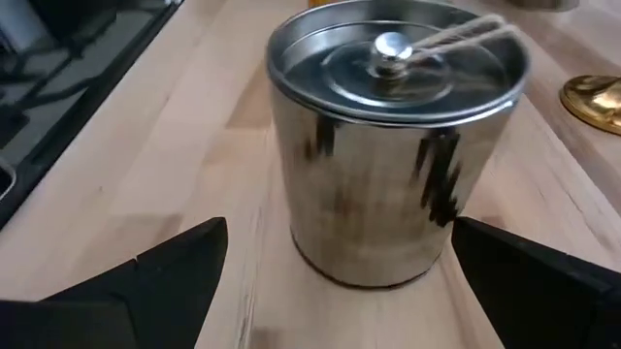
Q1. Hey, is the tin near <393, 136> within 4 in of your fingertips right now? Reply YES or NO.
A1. YES

